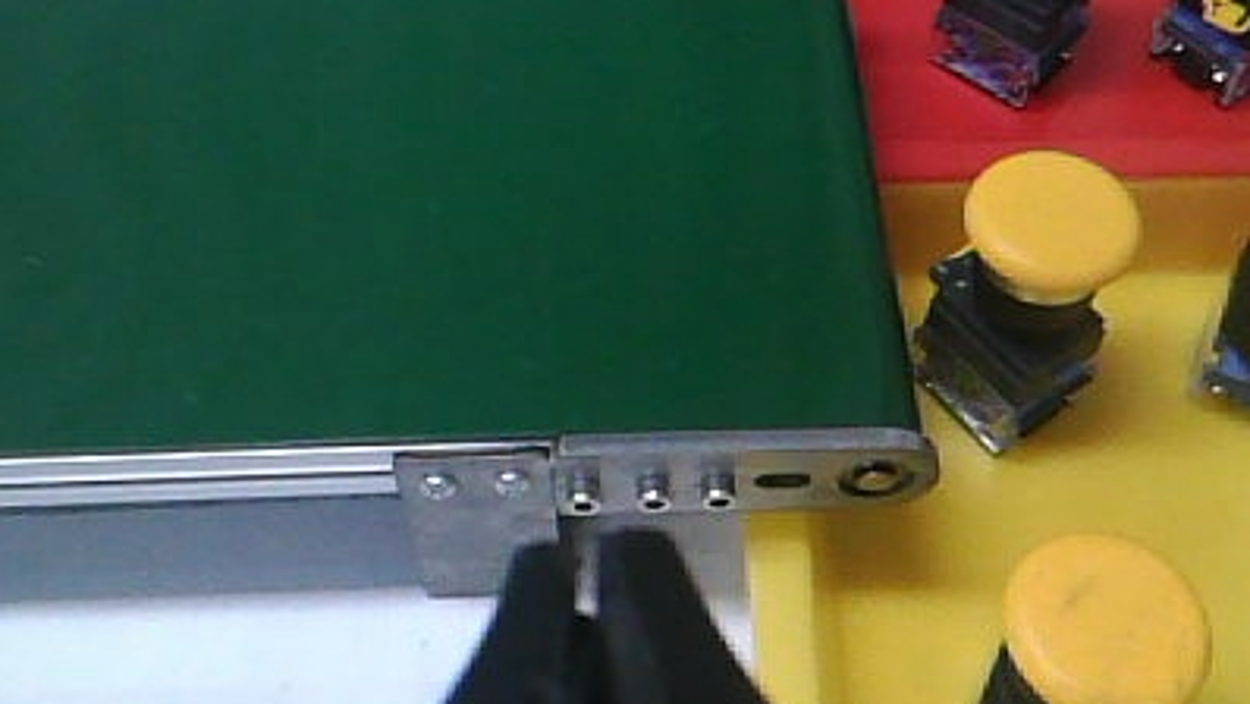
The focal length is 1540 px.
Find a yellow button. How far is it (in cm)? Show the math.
Location: (1107, 627)
Edge pixels: (1006, 631), (1207, 631)
Size in pixels = 1207 - 1006 = 201 px
Actual size ~ 3.6 cm
Distance from the camera = focal length * actual size / size in pixels = 1540 * 3.6 / 201 = 27.6 cm
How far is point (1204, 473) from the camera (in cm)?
38.8
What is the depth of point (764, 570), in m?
0.35
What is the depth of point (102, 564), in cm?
38.2
